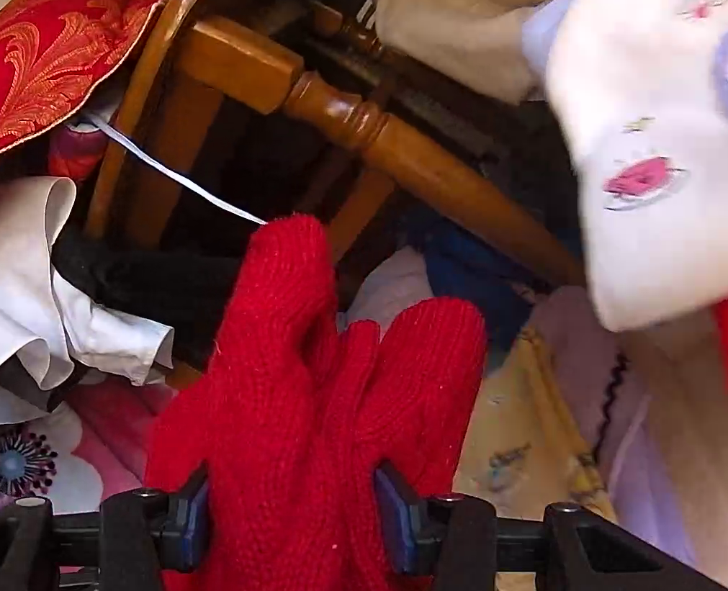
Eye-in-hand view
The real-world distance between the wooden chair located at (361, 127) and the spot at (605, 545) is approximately 0.322 m.
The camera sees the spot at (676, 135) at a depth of 0.149 m.
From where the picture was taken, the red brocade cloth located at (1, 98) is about 0.322 m away.
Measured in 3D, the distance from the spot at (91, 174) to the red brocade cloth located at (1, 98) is 0.100 m.
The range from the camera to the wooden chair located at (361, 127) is 0.356 m.
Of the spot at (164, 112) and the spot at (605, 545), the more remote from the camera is the spot at (164, 112).
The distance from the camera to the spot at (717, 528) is 0.232 m.
